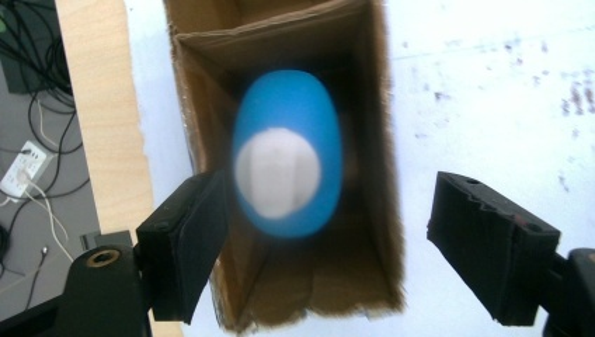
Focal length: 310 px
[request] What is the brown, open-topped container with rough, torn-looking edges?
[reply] Box
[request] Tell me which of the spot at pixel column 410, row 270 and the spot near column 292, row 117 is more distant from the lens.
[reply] the spot at pixel column 410, row 270
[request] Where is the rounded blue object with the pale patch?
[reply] Inside a cardboard box
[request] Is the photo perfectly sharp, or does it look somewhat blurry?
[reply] It looks somewhat blurry, with soft edges and little fine detail.
